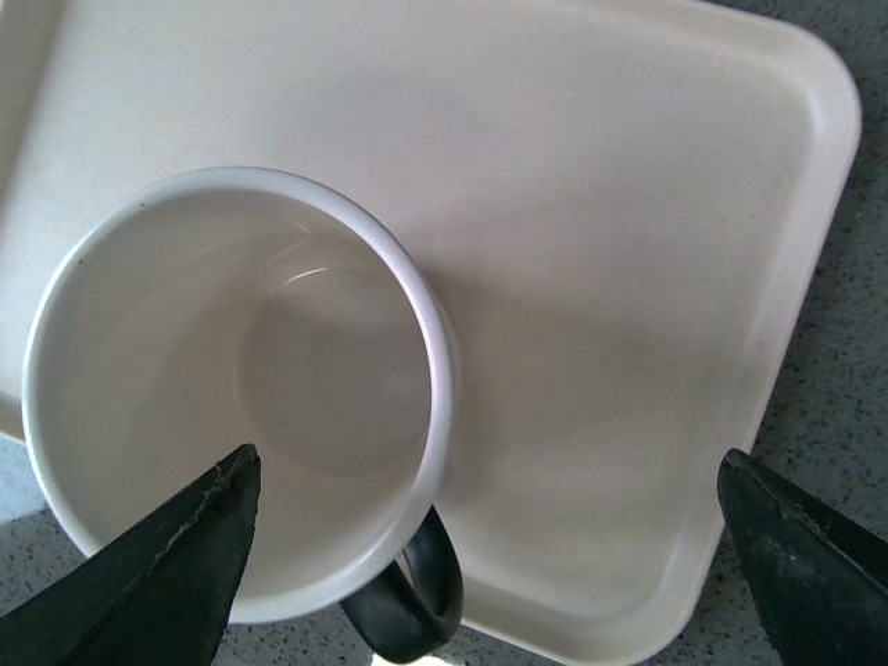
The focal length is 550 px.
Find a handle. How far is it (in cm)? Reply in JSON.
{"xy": [405, 620], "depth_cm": 12.2}
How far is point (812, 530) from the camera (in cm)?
7.7
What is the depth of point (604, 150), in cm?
19.2
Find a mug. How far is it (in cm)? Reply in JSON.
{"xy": [140, 360], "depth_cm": 14.2}
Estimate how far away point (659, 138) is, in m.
0.191
